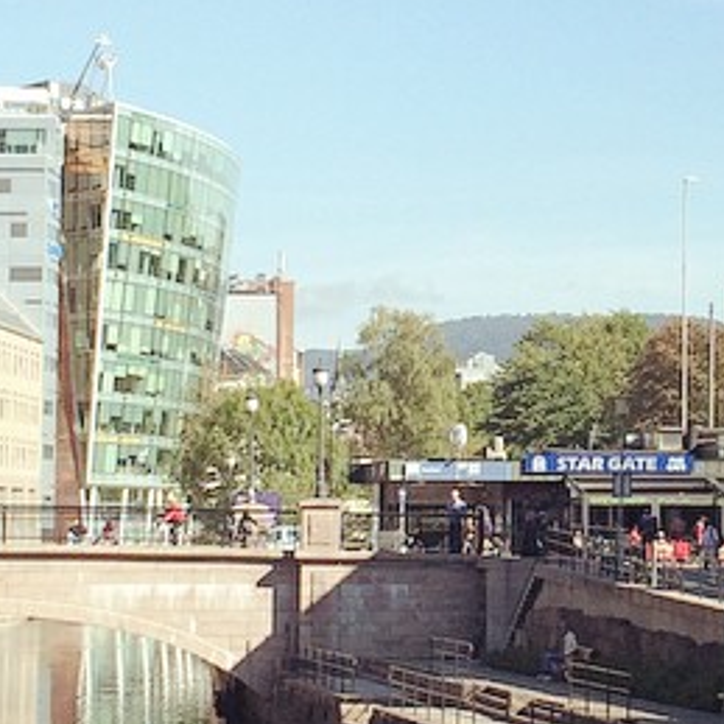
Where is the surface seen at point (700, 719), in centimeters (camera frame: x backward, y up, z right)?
(-5631, -740, 697)

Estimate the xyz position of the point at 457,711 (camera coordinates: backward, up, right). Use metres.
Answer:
(-63.72, -8.24, 2.22)

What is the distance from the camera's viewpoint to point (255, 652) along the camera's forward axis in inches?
2987

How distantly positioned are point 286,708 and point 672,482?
14.0 meters

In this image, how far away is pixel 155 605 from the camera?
7445cm

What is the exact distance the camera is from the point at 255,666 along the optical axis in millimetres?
76130

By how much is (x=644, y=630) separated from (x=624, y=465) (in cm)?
1445

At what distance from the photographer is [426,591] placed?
77.2 metres

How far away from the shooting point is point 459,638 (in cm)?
7705

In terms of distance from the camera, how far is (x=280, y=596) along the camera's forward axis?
75723mm

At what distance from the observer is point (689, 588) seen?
64659 millimetres

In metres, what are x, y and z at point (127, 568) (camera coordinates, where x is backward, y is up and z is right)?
(-73.97, -5.74, -6.51)

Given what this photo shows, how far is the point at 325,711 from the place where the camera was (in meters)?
69.4

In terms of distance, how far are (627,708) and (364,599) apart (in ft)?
62.7

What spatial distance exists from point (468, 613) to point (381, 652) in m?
2.77

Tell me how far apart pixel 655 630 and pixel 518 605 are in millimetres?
12331

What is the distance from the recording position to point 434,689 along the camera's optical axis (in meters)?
67.5

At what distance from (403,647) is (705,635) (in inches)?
722
